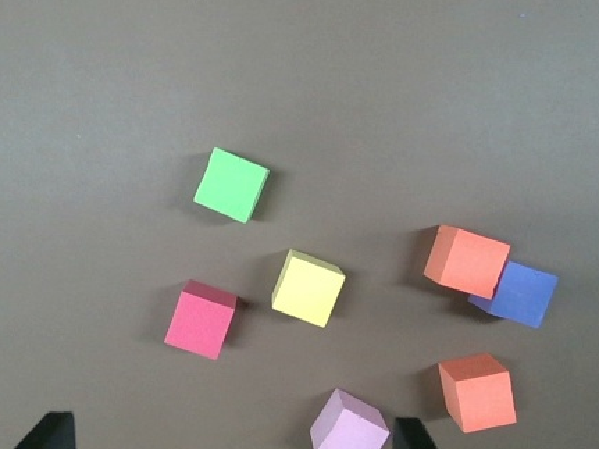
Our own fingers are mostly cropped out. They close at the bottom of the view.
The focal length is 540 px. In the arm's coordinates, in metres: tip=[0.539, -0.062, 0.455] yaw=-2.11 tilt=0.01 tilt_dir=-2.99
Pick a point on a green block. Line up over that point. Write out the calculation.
Green block: pixel (231, 184)
Going straight down, the gripper lands at: (258, 259)
Error right in the picture: about -0.025 m
Error up in the picture: about 0.086 m
Picture right, in the arm's axes = (cos(yaw), sin(yaw)) = (cos(-2.11), sin(-2.11)) = (-0.513, -0.858)
Picture up, in the arm's axes = (-sin(yaw), cos(yaw)) = (0.858, -0.513)
Move = error right * picture right + error up * picture up = -0.025 * (-0.513, -0.858) + 0.086 * (0.858, -0.513) = (0.087, -0.023) m
Goal = tip + move = (0.539, -0.062) + (0.087, -0.023) = (0.626, -0.085) m
Length of the move = sqrt(0.087^2 + (-0.023)^2) = 0.090 m
Already lined up (within 0.02 m)? 0.090 >= 0.02, so no
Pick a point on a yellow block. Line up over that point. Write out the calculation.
Yellow block: pixel (309, 285)
Going straight down, the gripper lands at: (258, 259)
Error right in the picture: about 0.053 m
Error up in the picture: about -0.021 m
Picture right, in the arm's axes = (cos(yaw), sin(yaw)) = (cos(-2.11), sin(-2.11)) = (-0.513, -0.858)
Picture up, in the arm's axes = (-sin(yaw), cos(yaw)) = (0.858, -0.513)
Move = error right * picture right + error up * picture up = 0.053 * (-0.513, -0.858) + (-0.021) * (0.858, -0.513) = (-0.045, -0.035) m
Goal = tip + move = (0.539, -0.062) + (-0.045, -0.035) = (0.494, -0.097) m
Length of the move = sqrt((-0.045)^2 + (-0.035)^2) = 0.057 m
Already lined up (within 0.02 m)? 0.057 >= 0.02, so no
